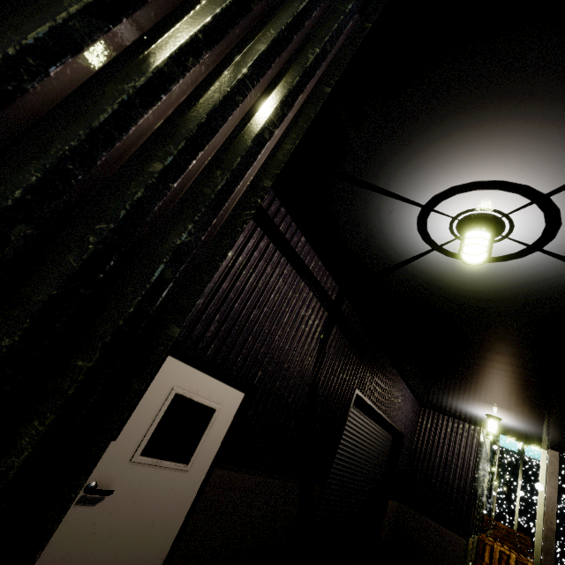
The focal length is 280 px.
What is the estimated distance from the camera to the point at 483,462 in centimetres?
1217

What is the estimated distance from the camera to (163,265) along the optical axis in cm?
83

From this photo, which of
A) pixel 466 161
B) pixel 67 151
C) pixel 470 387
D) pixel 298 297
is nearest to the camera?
pixel 67 151

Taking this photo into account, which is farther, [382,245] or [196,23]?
[382,245]

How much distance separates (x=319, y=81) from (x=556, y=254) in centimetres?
314

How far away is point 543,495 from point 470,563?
4069mm

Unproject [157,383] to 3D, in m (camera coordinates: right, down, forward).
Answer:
(-1.34, 1.09, 3.04)

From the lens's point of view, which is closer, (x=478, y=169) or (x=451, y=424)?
(x=478, y=169)

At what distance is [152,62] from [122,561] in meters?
4.28

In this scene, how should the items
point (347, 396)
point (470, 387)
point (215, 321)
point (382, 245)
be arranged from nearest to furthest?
point (215, 321)
point (382, 245)
point (347, 396)
point (470, 387)

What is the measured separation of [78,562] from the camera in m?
2.61

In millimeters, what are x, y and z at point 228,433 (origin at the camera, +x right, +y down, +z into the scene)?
(-730, 2036, 3799)

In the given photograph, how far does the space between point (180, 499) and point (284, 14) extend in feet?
14.6

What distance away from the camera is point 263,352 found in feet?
13.5

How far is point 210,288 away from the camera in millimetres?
3332

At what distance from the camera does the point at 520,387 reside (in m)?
5.91

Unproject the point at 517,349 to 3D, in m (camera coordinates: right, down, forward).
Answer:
(3.91, 1.11, 4.70)

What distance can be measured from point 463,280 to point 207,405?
3748mm

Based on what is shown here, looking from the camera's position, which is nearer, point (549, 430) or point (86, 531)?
point (86, 531)

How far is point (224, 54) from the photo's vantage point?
93 centimetres

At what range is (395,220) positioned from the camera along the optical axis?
3449 millimetres

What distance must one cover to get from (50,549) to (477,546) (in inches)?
748

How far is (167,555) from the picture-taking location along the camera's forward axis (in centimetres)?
329
